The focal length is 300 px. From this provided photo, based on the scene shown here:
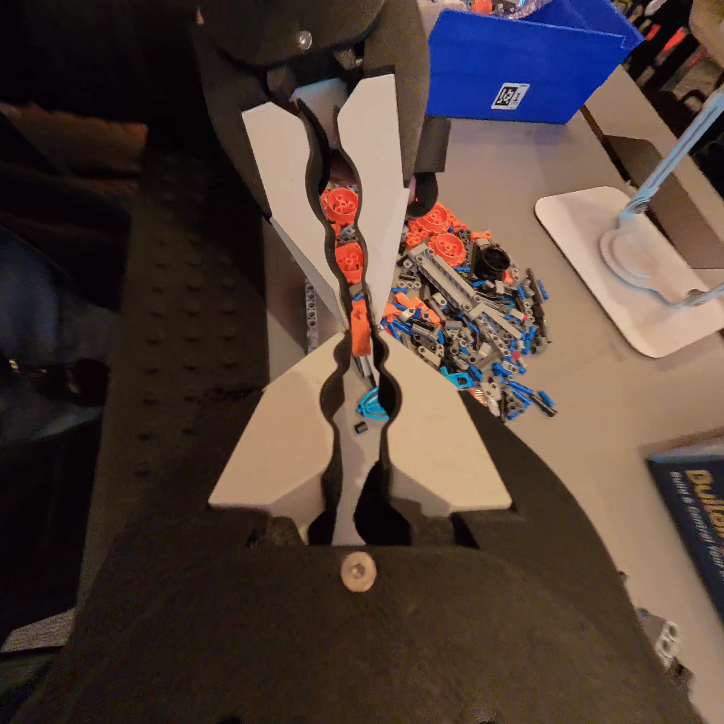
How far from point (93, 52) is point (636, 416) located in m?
0.515

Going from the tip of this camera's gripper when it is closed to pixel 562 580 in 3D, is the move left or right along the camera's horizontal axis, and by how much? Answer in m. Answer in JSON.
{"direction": "right", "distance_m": 0.034}

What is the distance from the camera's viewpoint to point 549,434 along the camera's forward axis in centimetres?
26.1

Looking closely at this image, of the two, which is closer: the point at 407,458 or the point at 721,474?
the point at 407,458

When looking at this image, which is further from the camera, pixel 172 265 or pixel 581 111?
pixel 581 111

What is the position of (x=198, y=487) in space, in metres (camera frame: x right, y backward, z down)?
(-0.036, -0.066, 0.027)

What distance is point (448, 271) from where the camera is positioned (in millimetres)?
288

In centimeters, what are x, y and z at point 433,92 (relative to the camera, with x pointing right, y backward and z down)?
(8.8, -37.3, -33.0)

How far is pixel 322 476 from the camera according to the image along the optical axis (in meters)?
0.069

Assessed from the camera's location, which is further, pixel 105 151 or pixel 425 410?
pixel 105 151

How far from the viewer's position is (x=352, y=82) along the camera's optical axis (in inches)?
5.00

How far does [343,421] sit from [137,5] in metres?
0.297

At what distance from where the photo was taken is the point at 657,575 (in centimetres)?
23.3

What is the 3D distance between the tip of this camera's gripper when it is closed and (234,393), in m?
0.108

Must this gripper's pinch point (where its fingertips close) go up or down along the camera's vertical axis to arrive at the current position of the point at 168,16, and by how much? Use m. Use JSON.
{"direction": "up", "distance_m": 0.202}

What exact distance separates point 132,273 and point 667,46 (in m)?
3.175

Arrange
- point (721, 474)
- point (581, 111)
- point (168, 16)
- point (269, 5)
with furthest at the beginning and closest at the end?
point (581, 111)
point (721, 474)
point (168, 16)
point (269, 5)

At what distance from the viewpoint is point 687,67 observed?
67.75 inches

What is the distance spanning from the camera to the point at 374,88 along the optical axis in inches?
4.74

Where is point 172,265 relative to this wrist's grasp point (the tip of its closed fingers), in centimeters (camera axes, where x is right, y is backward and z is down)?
(-14.5, -7.9, -5.9)

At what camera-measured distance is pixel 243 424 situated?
82mm

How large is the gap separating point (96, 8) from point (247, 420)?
289 mm

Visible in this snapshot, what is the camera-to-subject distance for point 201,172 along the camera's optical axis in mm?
271

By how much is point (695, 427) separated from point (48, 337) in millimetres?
526

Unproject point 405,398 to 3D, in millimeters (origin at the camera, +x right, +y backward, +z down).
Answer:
(13, -92, 11)

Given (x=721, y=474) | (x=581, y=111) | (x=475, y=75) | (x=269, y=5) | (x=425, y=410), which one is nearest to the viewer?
(x=425, y=410)

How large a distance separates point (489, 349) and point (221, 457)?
0.827 feet
